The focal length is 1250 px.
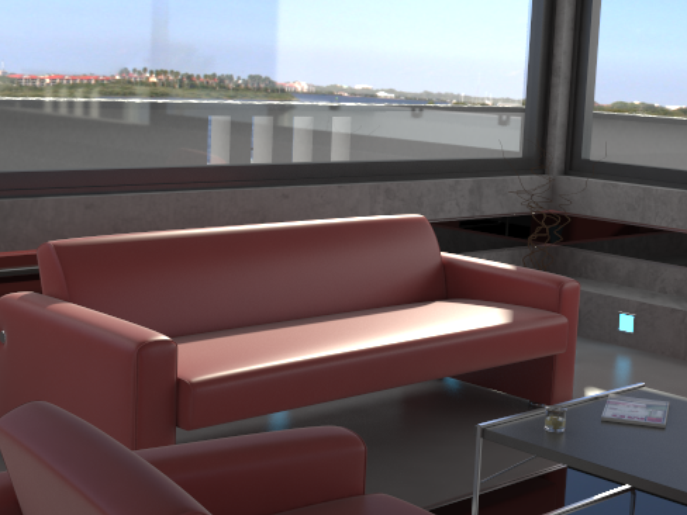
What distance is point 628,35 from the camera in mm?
8182

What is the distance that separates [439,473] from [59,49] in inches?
106

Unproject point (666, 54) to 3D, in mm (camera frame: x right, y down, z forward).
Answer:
(2086, -1313, 7987)

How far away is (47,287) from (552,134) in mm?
4355

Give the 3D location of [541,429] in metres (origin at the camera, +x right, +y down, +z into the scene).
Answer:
(0.69, 0.60, 4.36)

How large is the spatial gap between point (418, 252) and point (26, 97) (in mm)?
2080

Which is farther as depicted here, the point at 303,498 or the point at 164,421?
the point at 164,421

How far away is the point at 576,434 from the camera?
433cm

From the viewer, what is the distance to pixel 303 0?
695 centimetres

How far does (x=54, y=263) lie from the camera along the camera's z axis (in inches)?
200

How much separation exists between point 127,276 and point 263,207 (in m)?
1.65

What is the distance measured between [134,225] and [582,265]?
341 cm

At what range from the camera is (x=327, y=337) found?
5.23 meters

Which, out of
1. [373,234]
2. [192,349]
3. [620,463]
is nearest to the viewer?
[620,463]

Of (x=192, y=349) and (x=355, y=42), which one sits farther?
(x=355, y=42)

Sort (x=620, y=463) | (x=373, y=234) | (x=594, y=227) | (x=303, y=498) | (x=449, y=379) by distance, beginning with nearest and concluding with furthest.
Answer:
(x=303, y=498), (x=620, y=463), (x=373, y=234), (x=449, y=379), (x=594, y=227)

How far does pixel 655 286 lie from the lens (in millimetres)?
7961

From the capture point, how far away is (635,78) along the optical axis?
26.8ft

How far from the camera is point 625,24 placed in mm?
8196

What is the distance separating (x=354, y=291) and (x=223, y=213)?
944mm

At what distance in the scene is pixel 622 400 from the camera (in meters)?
4.75

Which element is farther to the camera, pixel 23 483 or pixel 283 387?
pixel 283 387

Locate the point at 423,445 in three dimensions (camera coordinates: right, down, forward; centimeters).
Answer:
(35, 83, 553)
